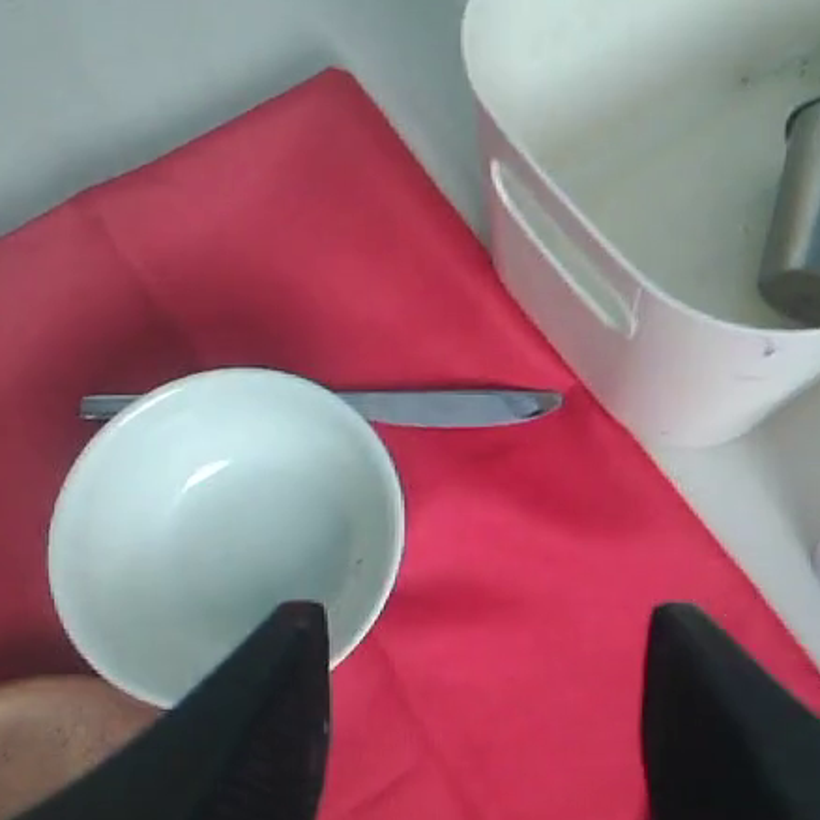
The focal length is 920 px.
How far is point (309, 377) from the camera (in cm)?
40.8
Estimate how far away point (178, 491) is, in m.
0.38
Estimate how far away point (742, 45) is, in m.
0.45
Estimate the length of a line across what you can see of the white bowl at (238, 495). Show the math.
Physical span ≈ 12.7 cm
Edges: (49, 573), (399, 487)
Span in the image = √((399 − 49)² + (573 − 487)²) = 360 px
